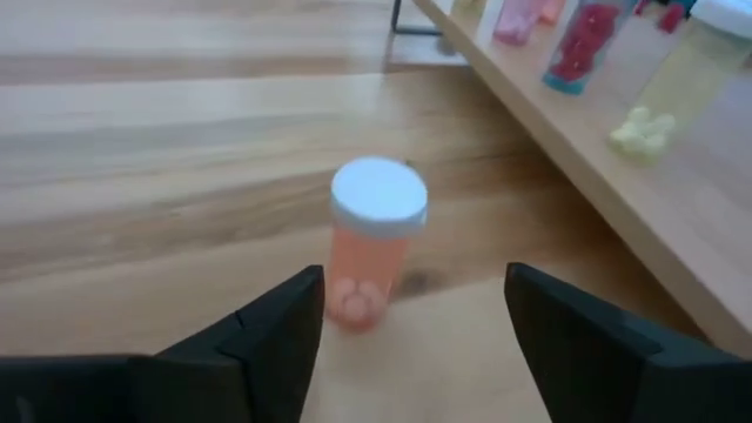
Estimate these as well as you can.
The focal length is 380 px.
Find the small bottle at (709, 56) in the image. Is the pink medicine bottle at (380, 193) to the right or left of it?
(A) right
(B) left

(B)

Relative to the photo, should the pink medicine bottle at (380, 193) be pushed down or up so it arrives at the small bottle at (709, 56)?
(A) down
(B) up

(B)

